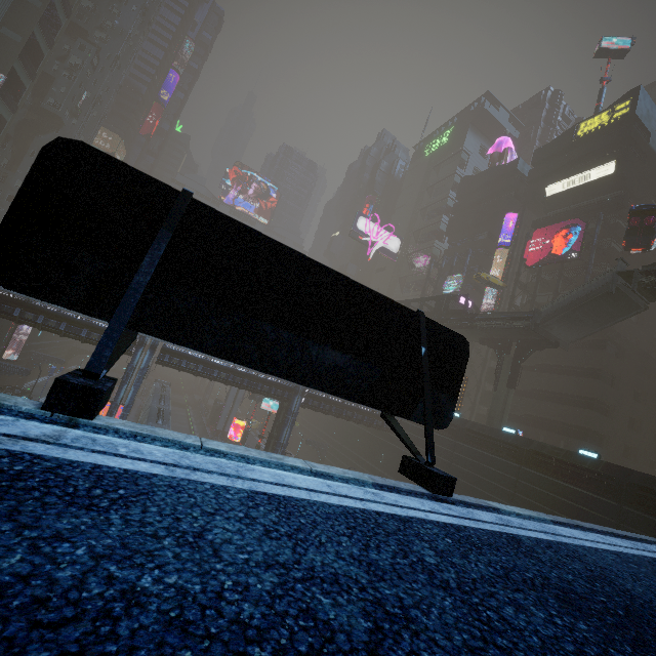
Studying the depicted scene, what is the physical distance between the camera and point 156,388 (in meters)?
52.2

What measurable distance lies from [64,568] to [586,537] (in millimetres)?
6949

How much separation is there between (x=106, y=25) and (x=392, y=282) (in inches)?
3017

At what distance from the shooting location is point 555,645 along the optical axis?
6.14 ft

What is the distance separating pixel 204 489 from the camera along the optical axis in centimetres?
233

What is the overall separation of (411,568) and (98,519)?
191 cm

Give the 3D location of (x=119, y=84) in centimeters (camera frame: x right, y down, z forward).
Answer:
(-4416, -5154, 6944)

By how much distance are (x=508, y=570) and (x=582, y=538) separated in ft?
11.6

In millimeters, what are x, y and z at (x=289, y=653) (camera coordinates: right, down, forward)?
(-143, 1208, 1218)

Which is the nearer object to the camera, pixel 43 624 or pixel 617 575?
pixel 43 624

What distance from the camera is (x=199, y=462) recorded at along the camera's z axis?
280 cm

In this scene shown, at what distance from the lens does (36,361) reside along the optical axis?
139 feet

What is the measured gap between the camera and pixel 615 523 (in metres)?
18.7

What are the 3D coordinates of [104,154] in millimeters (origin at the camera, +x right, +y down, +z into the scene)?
(-2918, -2264, 4273)

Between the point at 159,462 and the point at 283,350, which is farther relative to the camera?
the point at 283,350

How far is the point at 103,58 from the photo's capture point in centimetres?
6309

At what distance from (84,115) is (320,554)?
285ft

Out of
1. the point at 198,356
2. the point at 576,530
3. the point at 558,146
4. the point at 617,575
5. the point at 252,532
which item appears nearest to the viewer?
the point at 252,532

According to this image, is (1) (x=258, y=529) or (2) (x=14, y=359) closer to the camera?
(1) (x=258, y=529)

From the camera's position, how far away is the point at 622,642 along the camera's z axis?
2.18 m

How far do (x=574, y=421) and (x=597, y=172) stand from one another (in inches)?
1145

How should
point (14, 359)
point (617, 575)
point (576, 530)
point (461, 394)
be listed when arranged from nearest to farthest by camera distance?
point (617, 575)
point (576, 530)
point (461, 394)
point (14, 359)

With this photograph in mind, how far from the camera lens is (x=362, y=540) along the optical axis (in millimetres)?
2371
